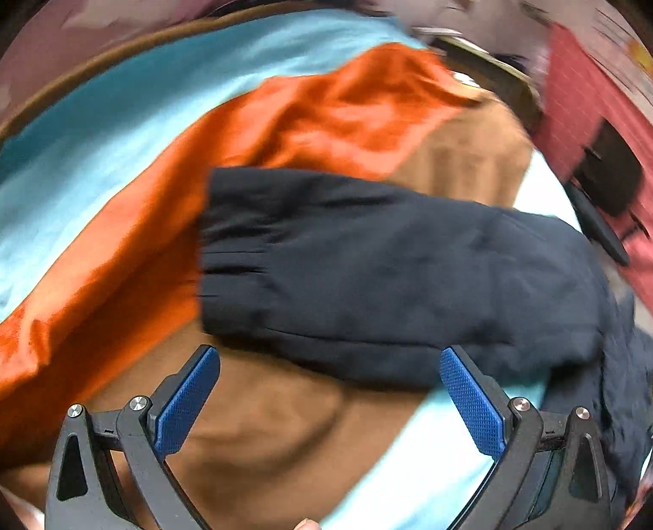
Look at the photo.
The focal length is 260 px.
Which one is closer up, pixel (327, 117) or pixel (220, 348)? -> Pixel (220, 348)
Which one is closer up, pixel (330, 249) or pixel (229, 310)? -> Pixel (229, 310)
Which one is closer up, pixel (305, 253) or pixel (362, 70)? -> Pixel (305, 253)
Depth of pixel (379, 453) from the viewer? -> 12.8 centimetres
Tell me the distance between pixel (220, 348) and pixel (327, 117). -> 23.3 centimetres
